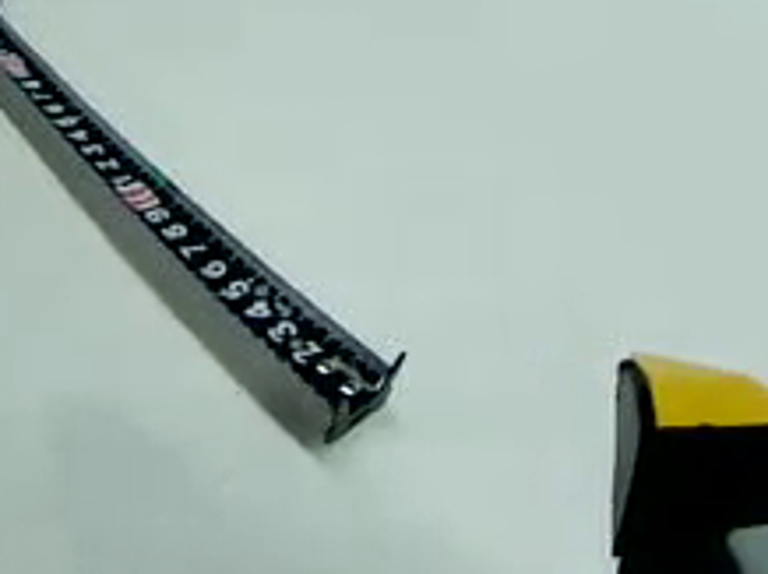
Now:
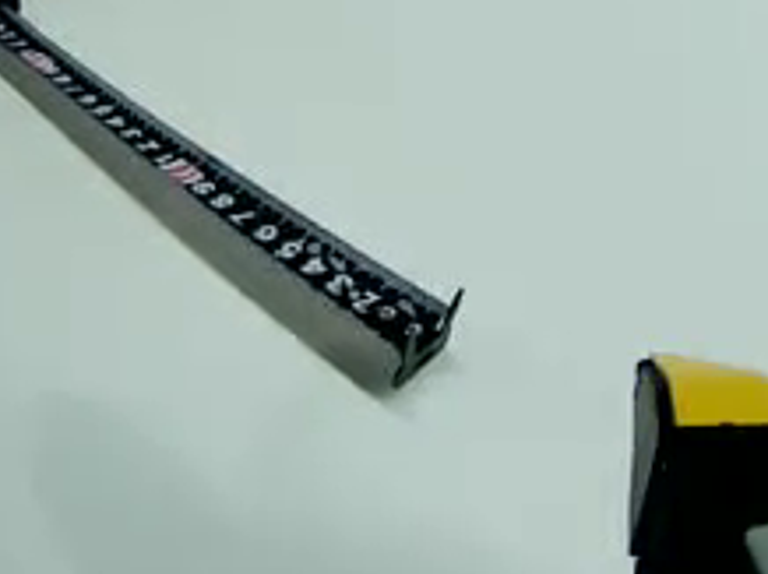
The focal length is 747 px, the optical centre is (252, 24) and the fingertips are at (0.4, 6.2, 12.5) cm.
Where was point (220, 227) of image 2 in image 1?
[168, 259]
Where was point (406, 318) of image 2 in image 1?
[345, 375]
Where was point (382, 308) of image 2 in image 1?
[322, 361]
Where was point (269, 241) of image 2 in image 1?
[216, 279]
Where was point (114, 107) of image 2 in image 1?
[79, 119]
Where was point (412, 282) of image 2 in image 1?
[355, 337]
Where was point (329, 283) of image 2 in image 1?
[272, 329]
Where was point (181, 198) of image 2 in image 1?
[133, 224]
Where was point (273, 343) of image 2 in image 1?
[213, 384]
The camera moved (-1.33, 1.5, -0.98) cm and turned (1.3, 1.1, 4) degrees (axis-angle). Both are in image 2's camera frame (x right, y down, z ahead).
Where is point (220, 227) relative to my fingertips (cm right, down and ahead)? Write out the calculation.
Match in image 1: (168, 259)
Lens distortion: too large to triangulate
Estimated depth ≈ 22.6 cm
Right of the camera ≈ -1.0 cm
Down from the camera ≈ 6.3 cm
Offset = (right, down, depth) - fingertips = (-1.0, 6.3, 22.6) - (0.4, 6.2, 12.5) = (-1.4, 0.1, 10.1) cm
Between the fingers? no
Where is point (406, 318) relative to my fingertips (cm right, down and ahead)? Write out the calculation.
Match in image 1: (345, 375)
Lens distortion: too large to triangulate
Estimated depth ≈ 18.5 cm
Right of the camera ≈ 4.1 cm
Down from the camera ≈ 7.8 cm
Offset = (right, down, depth) - fingertips = (4.1, 7.8, 18.5) - (0.4, 6.2, 12.5) = (3.7, 1.6, 6.0) cm
Between the fingers? no
